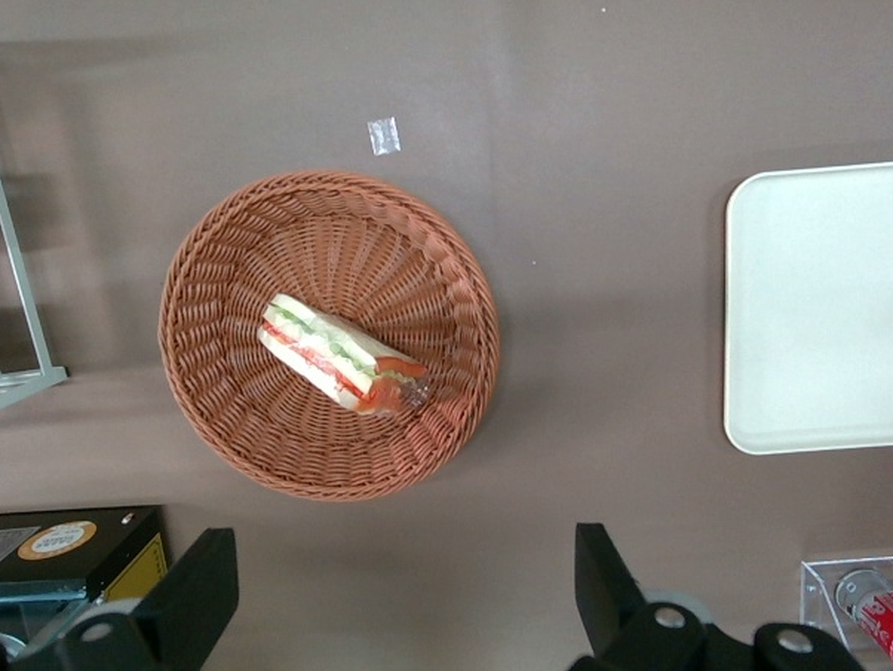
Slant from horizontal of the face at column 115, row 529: 90 degrees
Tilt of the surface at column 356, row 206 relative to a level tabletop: 63 degrees
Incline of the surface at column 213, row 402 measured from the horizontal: 61 degrees
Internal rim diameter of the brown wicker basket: 275 millimeters
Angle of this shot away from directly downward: 13 degrees
